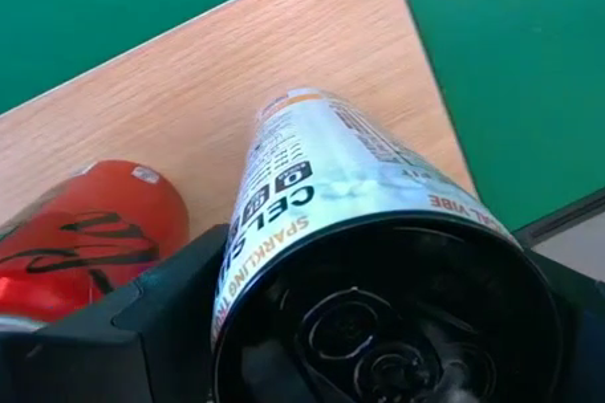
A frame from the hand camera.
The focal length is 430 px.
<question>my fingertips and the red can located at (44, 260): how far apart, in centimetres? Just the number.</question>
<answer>7.8</answer>
